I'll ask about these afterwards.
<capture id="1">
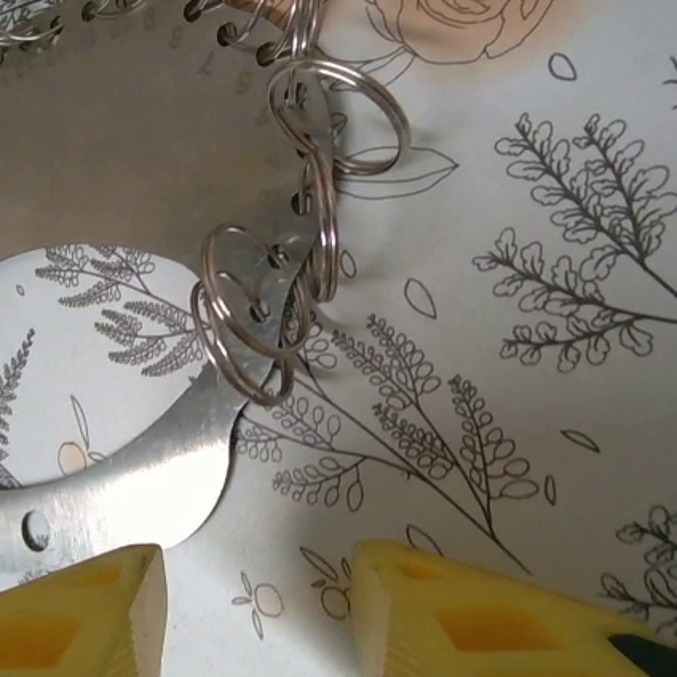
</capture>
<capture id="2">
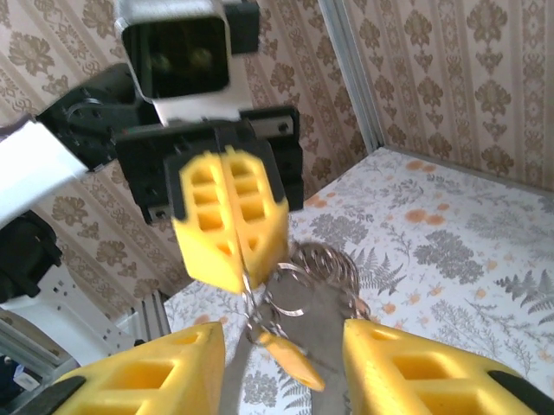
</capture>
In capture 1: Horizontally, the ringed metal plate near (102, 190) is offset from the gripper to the left.
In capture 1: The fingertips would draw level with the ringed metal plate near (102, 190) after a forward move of 6.0 cm.
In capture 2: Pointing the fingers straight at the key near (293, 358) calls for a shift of 0.5 cm right and 4.4 cm down.
